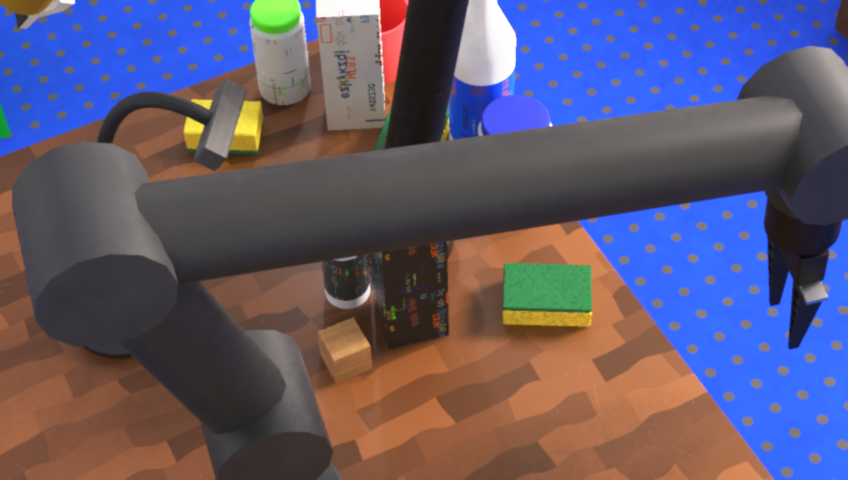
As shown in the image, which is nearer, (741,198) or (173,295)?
(173,295)

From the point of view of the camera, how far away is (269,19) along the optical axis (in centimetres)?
190.3

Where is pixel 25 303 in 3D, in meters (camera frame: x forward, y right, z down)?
(1.819, -0.452, 0.072)

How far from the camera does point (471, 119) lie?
1855 millimetres

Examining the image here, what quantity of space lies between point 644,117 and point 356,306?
1.794ft

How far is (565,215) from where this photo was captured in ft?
4.366

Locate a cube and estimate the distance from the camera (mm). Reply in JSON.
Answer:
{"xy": [345, 350], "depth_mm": 1715}

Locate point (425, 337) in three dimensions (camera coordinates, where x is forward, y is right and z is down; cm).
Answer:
(176.7, 0.2, 10.7)

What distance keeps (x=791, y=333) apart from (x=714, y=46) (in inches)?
68.15

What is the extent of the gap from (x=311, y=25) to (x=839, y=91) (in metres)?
2.053

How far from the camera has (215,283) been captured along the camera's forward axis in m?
1.830

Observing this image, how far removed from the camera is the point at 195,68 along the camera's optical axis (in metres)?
3.254

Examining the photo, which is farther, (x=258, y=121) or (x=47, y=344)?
(x=258, y=121)

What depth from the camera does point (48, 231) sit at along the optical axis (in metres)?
1.192

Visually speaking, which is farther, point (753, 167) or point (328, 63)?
point (328, 63)

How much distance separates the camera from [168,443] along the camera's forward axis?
169.7 centimetres

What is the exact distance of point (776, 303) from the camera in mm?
1674

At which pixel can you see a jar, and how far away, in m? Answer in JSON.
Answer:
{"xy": [280, 50], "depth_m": 1.924}

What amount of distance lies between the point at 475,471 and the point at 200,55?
5.900 feet
